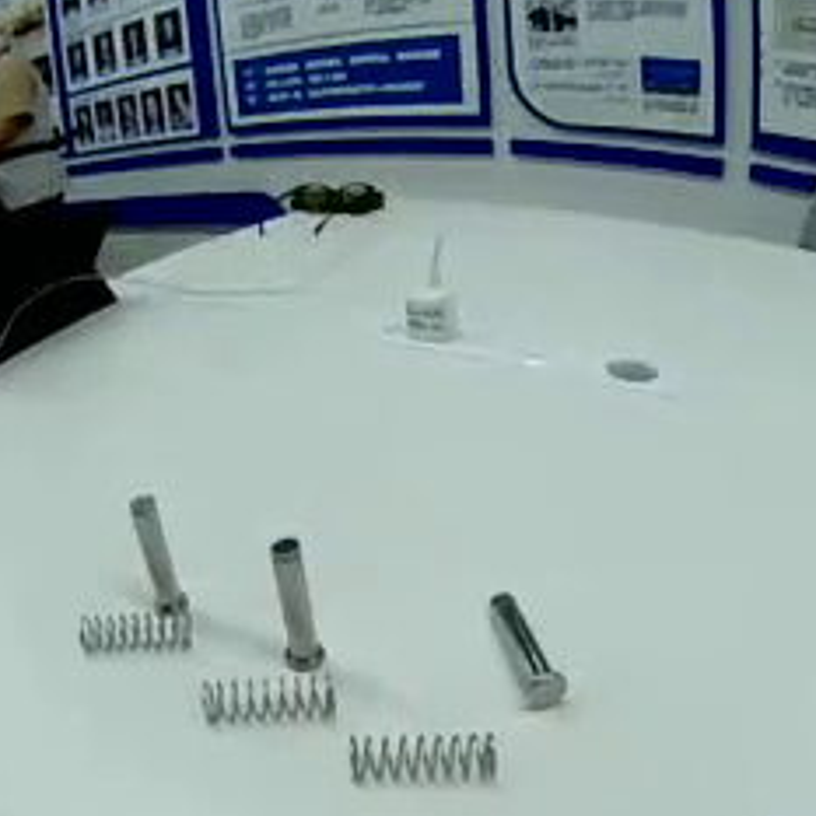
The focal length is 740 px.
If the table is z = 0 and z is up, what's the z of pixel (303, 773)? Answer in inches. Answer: 0.0
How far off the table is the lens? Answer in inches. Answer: 8.5
